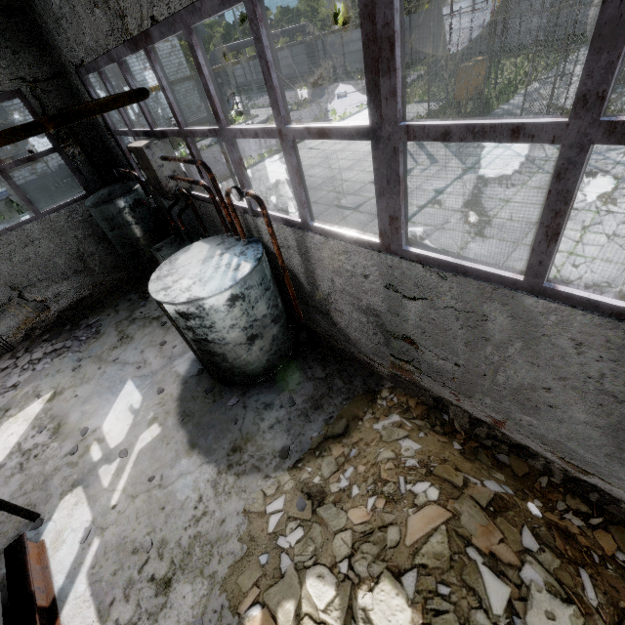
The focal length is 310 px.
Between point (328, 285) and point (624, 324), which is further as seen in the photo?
point (328, 285)

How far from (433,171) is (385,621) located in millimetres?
12344

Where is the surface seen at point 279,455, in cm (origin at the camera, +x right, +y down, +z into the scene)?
(-50, 218, 476)

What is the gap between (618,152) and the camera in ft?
31.1

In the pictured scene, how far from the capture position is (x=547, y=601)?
272cm

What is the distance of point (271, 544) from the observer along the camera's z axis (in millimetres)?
3953

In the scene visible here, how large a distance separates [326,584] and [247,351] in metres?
3.31

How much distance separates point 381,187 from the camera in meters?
3.07

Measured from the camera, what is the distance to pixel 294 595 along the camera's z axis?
3445 mm

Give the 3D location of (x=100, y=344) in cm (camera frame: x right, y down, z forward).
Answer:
(-540, 81, 795)

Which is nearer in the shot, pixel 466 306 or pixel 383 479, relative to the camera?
pixel 466 306

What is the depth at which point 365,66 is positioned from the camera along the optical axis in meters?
2.48

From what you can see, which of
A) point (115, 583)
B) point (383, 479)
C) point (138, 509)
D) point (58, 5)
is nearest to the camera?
point (383, 479)

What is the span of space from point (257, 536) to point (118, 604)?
1.83 meters

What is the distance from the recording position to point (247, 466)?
188 inches

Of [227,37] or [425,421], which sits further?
[227,37]

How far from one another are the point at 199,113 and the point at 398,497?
37.4m

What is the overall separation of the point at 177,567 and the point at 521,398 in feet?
15.4

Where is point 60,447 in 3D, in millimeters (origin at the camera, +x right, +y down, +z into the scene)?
(-4705, 2521, 5824)

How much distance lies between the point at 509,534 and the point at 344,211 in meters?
9.50

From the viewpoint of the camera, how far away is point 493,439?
421 centimetres

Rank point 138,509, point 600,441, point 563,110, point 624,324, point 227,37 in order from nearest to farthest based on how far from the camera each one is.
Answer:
point 624,324
point 600,441
point 138,509
point 563,110
point 227,37

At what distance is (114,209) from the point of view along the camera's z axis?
7.74 metres
